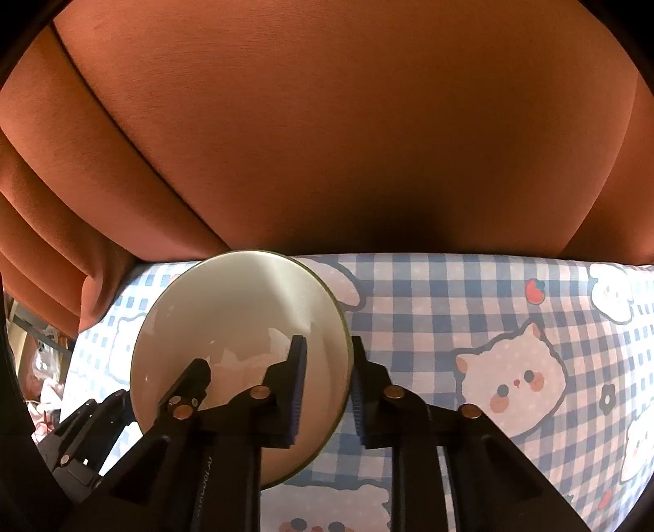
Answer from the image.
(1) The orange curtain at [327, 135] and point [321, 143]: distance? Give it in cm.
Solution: 0.7 centimeters
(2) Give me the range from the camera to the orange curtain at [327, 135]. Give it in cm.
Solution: 11.9 centimeters
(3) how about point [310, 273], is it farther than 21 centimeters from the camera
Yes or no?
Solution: no
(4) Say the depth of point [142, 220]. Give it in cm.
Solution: 16.6 centimeters
